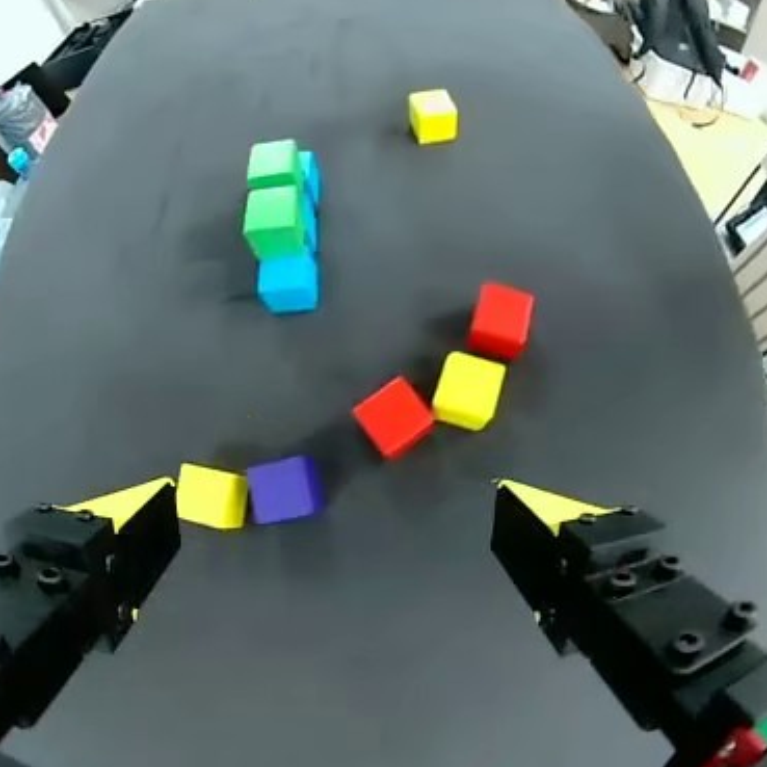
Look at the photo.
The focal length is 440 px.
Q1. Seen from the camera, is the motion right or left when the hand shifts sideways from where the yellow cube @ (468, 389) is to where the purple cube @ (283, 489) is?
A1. left

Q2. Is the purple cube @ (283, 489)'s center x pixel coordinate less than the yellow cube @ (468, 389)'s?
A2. yes

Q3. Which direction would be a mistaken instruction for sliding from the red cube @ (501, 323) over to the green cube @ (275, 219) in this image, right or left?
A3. right

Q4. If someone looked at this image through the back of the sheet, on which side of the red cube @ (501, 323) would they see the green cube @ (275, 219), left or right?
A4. right

